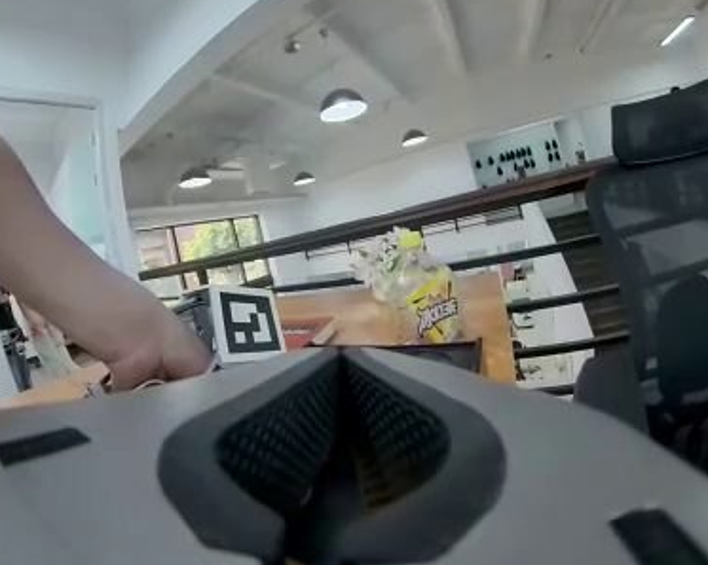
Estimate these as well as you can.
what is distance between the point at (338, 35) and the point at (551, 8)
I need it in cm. Looks like 317.5 cm.
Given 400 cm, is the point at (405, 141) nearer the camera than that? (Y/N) N.
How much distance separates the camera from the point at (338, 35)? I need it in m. About 2.654 m.
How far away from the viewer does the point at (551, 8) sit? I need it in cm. The depth is 234.7 cm.
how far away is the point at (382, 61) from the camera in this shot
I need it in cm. The depth is 372.3 cm.
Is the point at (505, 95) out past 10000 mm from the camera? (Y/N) N.
